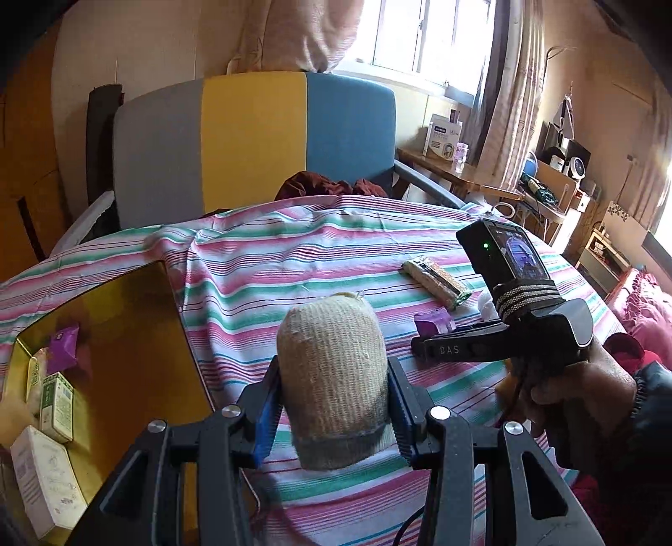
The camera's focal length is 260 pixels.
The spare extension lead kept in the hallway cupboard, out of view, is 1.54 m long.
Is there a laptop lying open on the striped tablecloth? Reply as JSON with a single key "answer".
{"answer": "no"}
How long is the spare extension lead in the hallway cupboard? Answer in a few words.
1.54 m long
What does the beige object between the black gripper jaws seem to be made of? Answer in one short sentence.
It seems to be made of a knitted or woven fabric.
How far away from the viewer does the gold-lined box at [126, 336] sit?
~22.6 cm
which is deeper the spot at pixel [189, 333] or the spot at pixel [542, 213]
the spot at pixel [542, 213]
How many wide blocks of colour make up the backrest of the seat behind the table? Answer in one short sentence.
The backrest has three wide blocks of colour.
